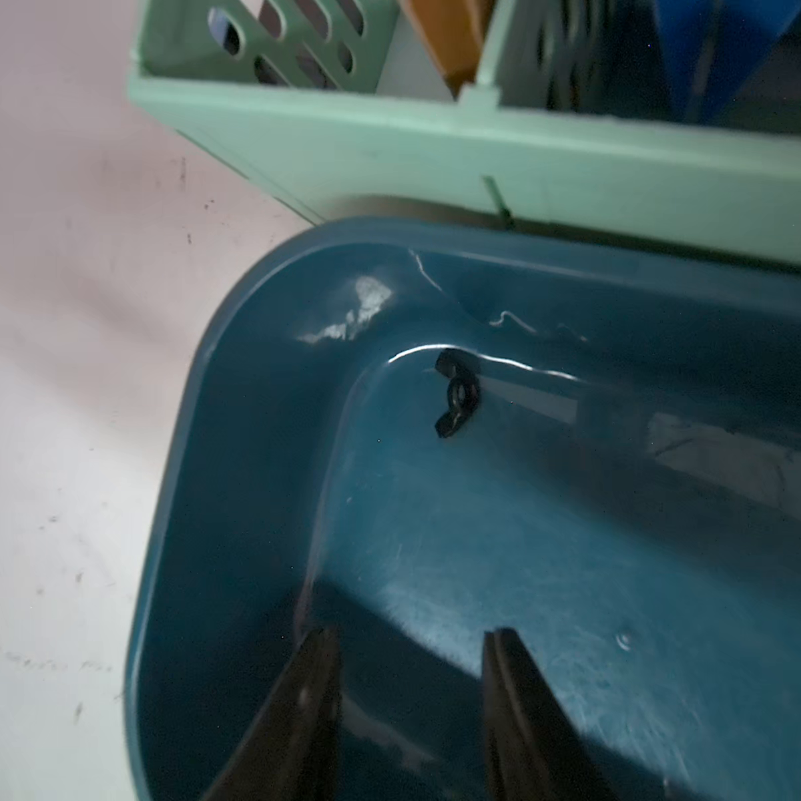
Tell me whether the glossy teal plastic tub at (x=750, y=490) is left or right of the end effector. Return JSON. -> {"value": "right"}
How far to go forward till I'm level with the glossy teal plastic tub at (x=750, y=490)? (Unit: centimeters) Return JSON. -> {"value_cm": 3.8}
